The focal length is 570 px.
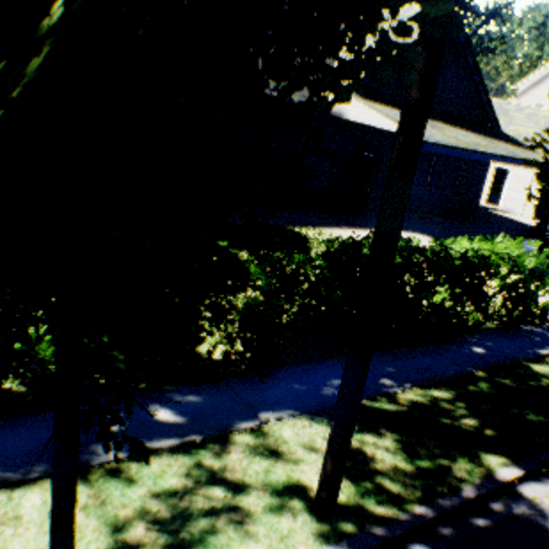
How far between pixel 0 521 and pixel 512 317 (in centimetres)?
939

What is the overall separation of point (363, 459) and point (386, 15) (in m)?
20.7

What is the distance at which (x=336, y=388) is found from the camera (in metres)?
7.93

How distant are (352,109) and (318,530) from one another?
1568 cm

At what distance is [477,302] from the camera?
1019cm

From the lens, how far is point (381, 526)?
5384 mm

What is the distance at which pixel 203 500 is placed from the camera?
550cm

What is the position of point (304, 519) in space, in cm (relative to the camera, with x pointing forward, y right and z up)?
(538, 32, -234)

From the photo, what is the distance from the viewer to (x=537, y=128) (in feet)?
95.4

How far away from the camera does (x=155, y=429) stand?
21.4 feet

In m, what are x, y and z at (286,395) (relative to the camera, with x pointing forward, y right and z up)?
(7.56, 0.22, -1.60)

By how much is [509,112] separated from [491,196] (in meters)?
5.83

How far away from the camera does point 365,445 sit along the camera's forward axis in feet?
21.9

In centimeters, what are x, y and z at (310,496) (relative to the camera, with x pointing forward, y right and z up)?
(570, 40, -224)

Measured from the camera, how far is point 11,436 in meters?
6.13

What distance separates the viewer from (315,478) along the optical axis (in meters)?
5.98

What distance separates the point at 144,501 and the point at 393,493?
8.16 ft

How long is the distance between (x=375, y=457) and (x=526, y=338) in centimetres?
609
